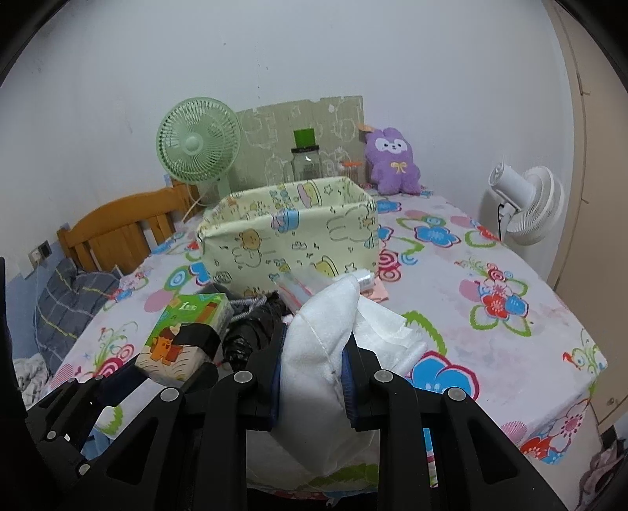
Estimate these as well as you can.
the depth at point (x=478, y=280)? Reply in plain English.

Close to 24.9 cm.

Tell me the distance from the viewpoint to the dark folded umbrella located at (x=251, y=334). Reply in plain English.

Close to 17.3 cm.

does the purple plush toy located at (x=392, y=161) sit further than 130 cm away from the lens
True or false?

False

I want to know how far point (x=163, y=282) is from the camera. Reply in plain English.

Maybe 34.5 cm.

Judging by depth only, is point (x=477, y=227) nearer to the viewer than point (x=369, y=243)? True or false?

False

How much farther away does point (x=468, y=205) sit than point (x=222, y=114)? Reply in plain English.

The gap is 30.2 cm.

